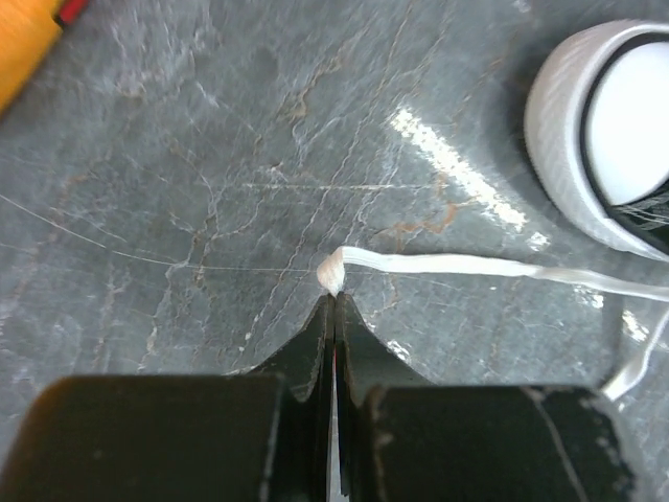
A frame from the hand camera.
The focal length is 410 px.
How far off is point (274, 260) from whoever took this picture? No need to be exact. Around 19cm.
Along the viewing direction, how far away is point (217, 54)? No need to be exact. Around 16cm.
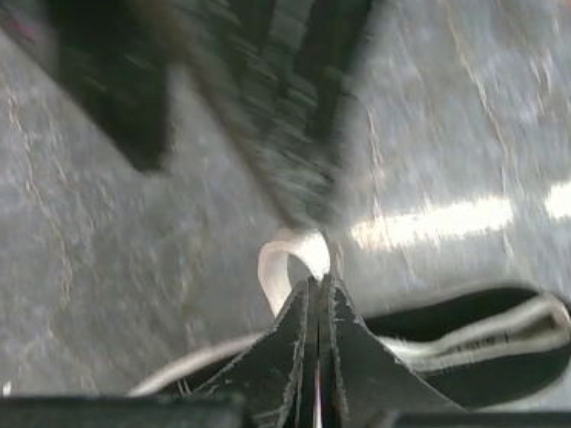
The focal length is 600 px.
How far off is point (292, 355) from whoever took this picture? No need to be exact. Around 10cm.
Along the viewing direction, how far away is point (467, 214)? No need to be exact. Around 33cm.
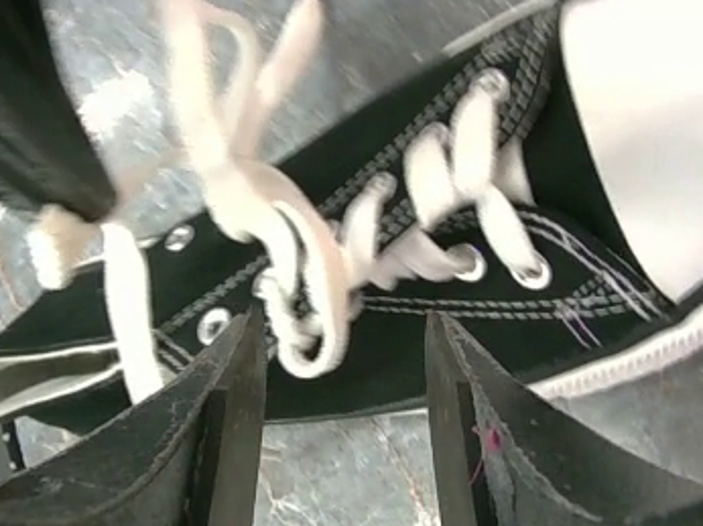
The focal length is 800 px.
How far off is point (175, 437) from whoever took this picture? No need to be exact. Around 9cm.
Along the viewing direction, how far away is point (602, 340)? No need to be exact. Around 18cm.
